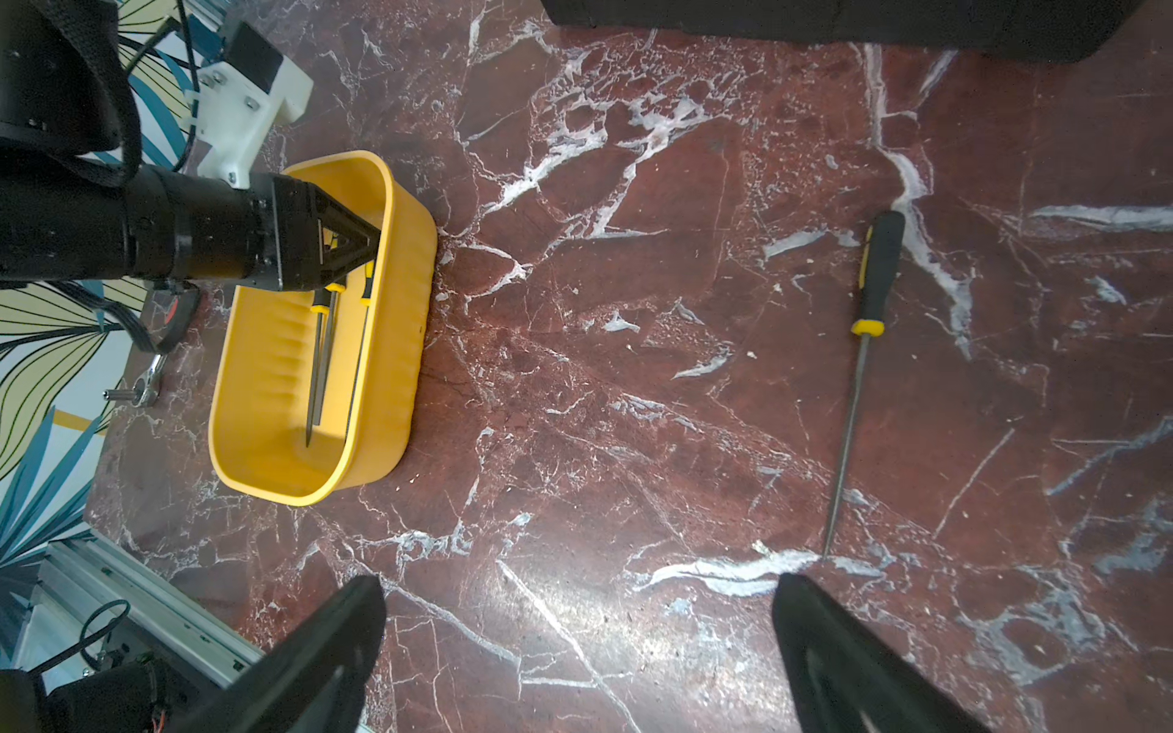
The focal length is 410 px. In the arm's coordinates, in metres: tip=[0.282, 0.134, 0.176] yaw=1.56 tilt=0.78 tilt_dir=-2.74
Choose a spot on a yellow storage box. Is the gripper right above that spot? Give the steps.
Yellow storage box: at (263, 459)
Spot straight below the gripper: (680, 517)
Offset right in the picture ≈ -0.336 m
Offset up in the picture ≈ 0.031 m
Picture right, in the arm's axes = (cos(yaw), sin(yaw)) = (cos(1.56), sin(1.56)) = (0.011, 1.000)
Picture up, in the arm's axes = (-sin(yaw), cos(yaw)) = (-1.000, 0.011)
Move = offset right × picture right + offset up × picture up = -0.336 × (0.011, 1.000) + 0.031 × (-1.000, 0.011) = (-0.035, -0.336) m
Target = tip + move = (0.282, 0.134) + (-0.035, -0.336) = (0.247, -0.202) m
Length of the move = √((-0.035)² + (-0.336)²) = 0.338 m
Lined up (within 0.02 m)? 0.338 ≥ 0.02, so no
